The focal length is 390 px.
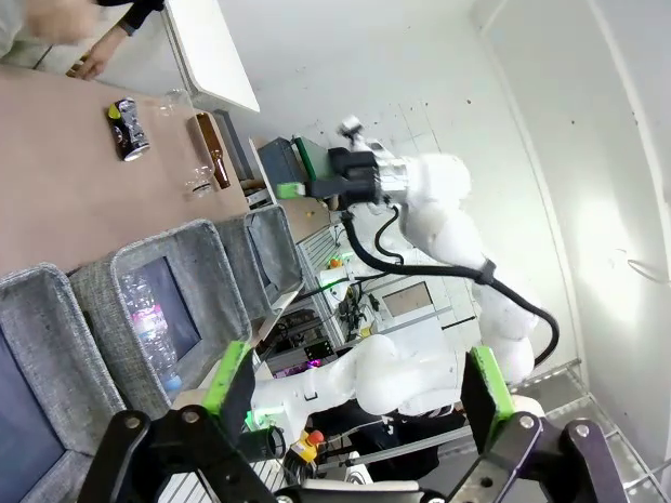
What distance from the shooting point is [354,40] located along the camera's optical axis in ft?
9.968

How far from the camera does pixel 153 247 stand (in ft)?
1.844

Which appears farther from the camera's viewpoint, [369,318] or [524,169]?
[524,169]

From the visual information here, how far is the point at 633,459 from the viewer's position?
236.2cm

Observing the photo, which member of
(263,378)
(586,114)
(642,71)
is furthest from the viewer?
(586,114)

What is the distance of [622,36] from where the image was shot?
1417 mm

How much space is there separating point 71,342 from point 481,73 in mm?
3635

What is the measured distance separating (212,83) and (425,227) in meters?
0.882

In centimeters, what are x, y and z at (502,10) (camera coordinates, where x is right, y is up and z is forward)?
(131.2, 189.8, 247.8)

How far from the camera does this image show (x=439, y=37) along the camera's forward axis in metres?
3.105

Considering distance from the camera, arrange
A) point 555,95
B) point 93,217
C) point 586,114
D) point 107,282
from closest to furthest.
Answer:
point 107,282, point 93,217, point 586,114, point 555,95

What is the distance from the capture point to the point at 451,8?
2.828 meters

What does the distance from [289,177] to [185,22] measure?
961 millimetres

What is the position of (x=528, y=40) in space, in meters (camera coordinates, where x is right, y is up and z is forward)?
(1.430, 1.566, 2.369)

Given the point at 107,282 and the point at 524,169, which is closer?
the point at 107,282

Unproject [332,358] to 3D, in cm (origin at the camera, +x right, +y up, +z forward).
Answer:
(-1.4, -58.1, 207.9)

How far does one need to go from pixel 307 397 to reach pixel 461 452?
251.8 centimetres

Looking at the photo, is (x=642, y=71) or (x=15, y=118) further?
(x=642, y=71)

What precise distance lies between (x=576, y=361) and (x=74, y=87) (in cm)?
438.0

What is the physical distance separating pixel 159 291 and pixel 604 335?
136.30 inches

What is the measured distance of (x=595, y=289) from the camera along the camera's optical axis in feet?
9.013

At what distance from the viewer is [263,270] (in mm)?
1015

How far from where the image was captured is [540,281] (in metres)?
3.335
